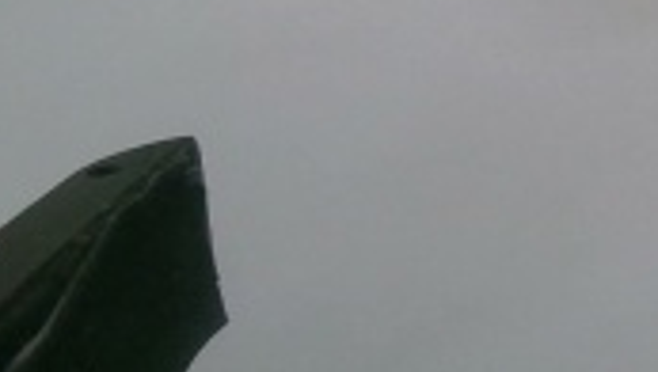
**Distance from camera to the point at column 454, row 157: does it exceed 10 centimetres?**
Yes

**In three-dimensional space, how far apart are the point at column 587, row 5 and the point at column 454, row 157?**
12.6 centimetres

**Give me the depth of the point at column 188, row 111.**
29.5 centimetres

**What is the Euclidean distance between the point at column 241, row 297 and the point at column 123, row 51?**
14.2 centimetres

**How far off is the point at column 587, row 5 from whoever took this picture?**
34.2 centimetres

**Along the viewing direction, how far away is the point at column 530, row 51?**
31.5 centimetres

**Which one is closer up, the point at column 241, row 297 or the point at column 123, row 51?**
The point at column 241, row 297

